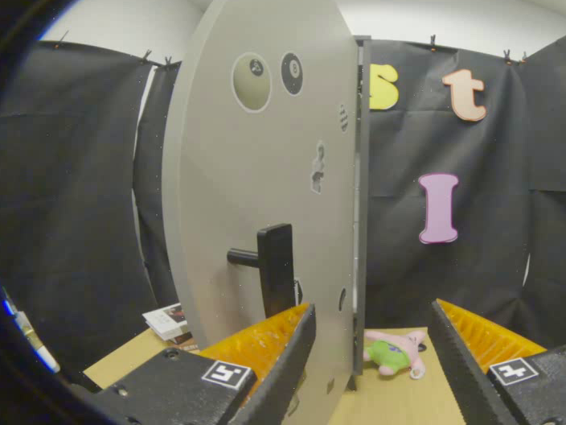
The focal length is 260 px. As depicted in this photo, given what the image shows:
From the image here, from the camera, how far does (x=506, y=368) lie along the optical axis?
50 millimetres

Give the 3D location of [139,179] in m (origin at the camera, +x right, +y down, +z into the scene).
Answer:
(-0.772, -0.189, 1.227)

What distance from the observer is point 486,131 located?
0.720 metres

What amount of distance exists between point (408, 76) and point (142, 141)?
4.228 feet

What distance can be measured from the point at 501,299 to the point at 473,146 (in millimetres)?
737

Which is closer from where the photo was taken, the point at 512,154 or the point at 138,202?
the point at 512,154

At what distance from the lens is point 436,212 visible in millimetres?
824

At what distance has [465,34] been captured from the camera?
2.389ft

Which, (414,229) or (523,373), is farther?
(414,229)

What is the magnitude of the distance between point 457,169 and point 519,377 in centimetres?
95.4

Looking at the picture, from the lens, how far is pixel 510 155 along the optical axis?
27.75 inches

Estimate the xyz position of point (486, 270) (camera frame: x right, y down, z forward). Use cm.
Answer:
(75.9, 27.0, 76.8)

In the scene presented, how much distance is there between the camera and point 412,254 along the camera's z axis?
0.866 metres

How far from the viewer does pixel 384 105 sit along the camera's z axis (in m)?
0.855

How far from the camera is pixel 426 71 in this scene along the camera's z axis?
793mm

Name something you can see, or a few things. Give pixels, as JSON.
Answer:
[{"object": "wooden table", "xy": [387, 419]}, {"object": "black lever handle", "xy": [274, 265]}, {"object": "grey shoe cabinet door", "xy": [258, 177]}]

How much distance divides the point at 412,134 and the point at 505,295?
853 millimetres

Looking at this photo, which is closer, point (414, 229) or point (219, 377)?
point (219, 377)
